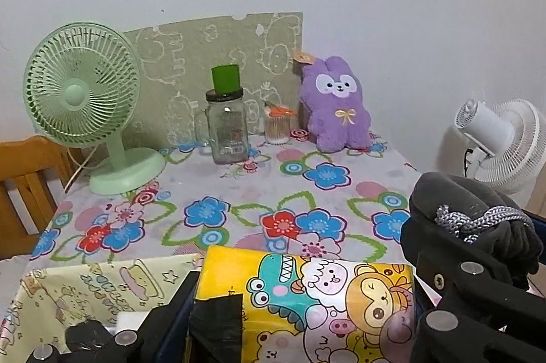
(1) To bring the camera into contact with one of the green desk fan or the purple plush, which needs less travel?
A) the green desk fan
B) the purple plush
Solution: A)
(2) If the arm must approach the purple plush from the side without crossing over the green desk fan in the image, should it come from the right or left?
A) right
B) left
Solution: A)
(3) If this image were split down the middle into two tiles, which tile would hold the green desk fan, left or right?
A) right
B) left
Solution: B)
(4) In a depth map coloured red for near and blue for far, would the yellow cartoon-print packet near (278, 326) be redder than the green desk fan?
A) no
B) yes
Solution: B)
